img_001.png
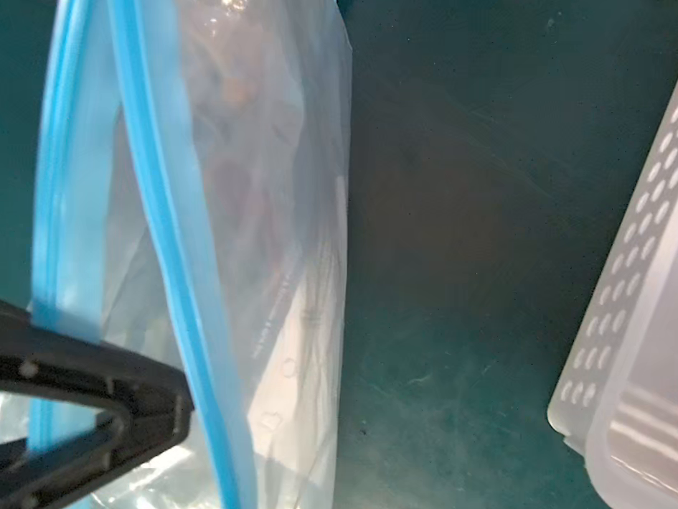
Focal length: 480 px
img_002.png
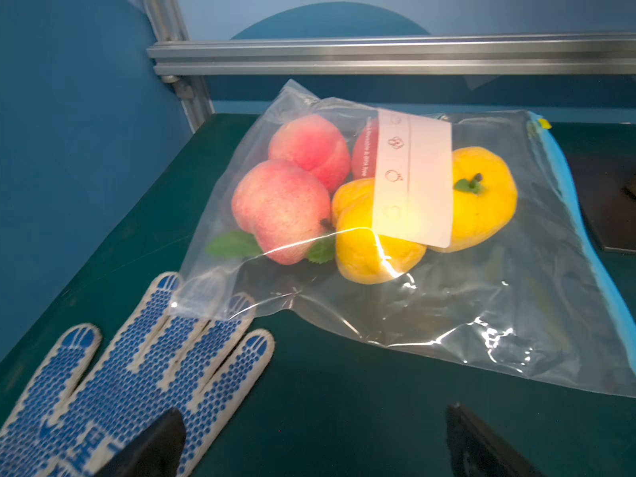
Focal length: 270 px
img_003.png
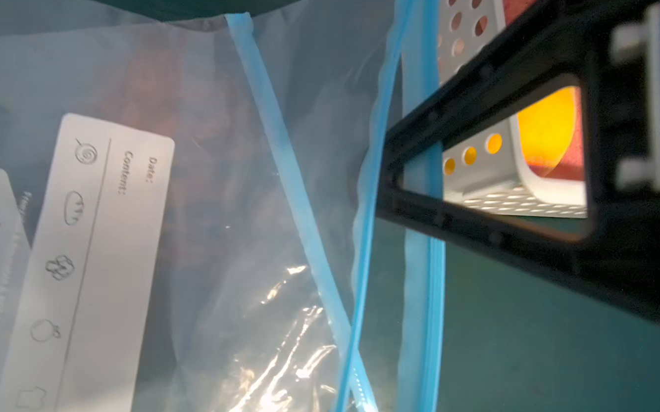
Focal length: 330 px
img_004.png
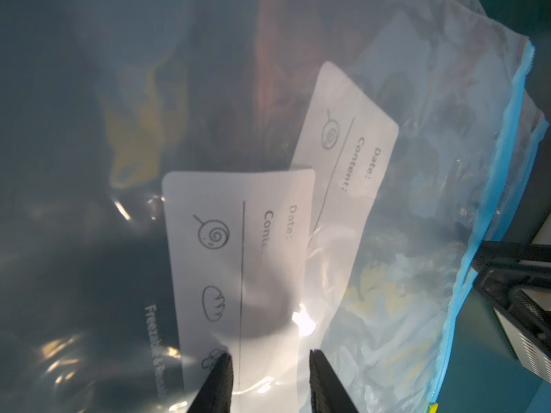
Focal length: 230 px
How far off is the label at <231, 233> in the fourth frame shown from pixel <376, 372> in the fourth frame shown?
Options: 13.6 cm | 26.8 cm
13.6 cm
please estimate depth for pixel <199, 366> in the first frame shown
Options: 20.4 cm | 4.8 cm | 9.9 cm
9.9 cm
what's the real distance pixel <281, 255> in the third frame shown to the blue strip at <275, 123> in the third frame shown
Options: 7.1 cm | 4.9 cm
7.1 cm
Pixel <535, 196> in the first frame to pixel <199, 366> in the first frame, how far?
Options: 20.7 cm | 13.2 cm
20.7 cm
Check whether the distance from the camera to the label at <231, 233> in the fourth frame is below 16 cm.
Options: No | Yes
Yes
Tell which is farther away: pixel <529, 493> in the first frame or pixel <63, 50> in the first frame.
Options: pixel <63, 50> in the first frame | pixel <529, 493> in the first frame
pixel <529, 493> in the first frame
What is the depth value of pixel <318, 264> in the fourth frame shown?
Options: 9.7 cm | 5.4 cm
9.7 cm
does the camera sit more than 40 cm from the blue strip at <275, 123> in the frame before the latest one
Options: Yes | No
No
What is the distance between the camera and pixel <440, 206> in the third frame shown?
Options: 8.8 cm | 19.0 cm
8.8 cm
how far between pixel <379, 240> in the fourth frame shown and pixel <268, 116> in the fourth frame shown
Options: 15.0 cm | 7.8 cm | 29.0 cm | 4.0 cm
7.8 cm
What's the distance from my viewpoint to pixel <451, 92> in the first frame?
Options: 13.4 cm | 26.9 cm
26.9 cm
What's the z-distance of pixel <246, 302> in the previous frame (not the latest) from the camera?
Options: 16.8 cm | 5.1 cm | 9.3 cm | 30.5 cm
16.8 cm
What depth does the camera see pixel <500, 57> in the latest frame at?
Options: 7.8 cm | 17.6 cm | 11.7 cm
11.7 cm
